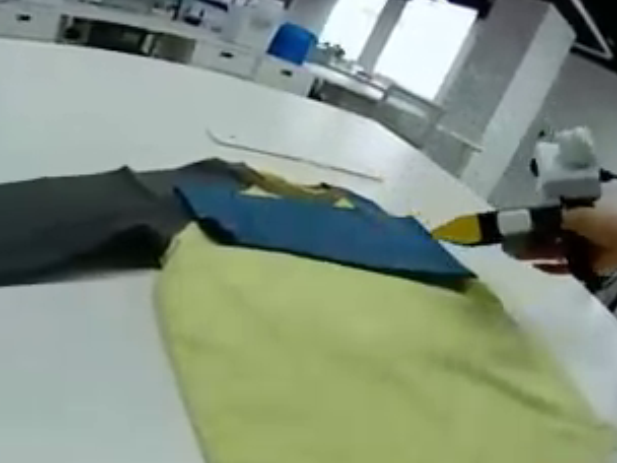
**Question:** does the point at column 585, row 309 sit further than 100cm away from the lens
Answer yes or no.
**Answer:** No.

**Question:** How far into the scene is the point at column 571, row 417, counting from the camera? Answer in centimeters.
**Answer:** 29.9cm.

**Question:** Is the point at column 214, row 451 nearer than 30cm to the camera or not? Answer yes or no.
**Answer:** Yes.

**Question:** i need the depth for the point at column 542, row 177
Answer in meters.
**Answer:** 0.396m.

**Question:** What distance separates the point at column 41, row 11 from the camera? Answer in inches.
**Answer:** 66.4in.

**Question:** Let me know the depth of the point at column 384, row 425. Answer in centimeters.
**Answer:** 21.7cm.

